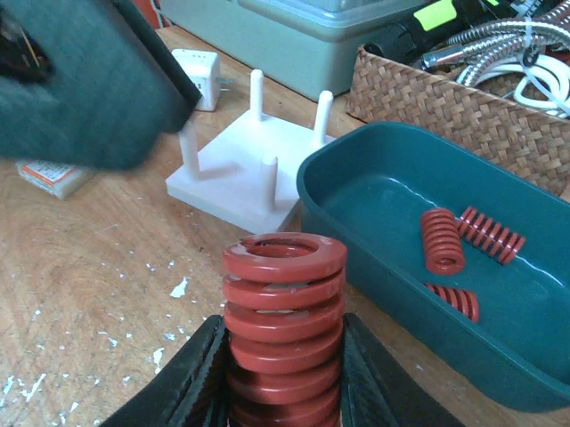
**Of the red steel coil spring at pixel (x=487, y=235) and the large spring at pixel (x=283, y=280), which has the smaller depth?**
The large spring is in front.

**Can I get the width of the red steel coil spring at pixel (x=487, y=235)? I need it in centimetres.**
About 2.8 centimetres, judging by the image.

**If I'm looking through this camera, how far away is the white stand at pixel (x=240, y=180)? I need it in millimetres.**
Its depth is about 335 millimetres.

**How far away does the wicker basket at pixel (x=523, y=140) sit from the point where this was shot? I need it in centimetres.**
The camera is 33.8 centimetres from the wicker basket at pixel (x=523, y=140).

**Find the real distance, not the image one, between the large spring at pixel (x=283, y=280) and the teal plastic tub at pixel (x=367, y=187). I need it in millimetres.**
Looks like 301 millimetres.

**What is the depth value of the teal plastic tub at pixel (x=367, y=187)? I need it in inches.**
Close to 14.1 inches.

